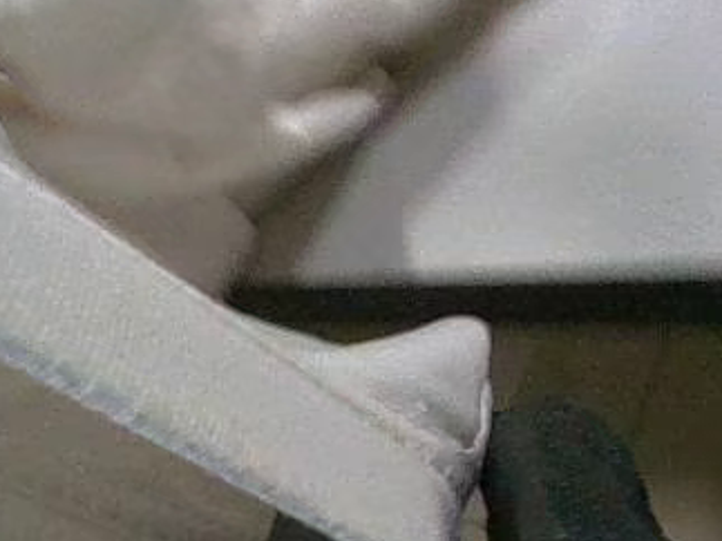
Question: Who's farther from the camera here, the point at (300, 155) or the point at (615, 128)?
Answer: Depth comparison of the point at (300, 155) and the point at (615, 128): the farther is the point at (300, 155).

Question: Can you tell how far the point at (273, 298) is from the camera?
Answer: The point at (273, 298) appears at a camera distance of 8.7 inches.

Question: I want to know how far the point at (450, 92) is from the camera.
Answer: From the viewpoint of this photo, the point at (450, 92) is 8.9 inches away.

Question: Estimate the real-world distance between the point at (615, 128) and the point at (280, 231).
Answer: distance from the point at (615, 128) to the point at (280, 231) is roughly 3.3 inches

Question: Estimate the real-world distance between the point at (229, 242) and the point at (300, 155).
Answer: Going straight from the point at (229, 242) to the point at (300, 155) covers 1.1 inches.

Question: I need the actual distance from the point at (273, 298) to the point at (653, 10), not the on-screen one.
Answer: The point at (653, 10) lies at a distance from the point at (273, 298) of about 4.4 inches.

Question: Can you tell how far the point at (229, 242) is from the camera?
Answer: In camera coordinates, the point at (229, 242) has a depth of 8.9 inches.

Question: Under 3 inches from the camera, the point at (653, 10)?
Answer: no

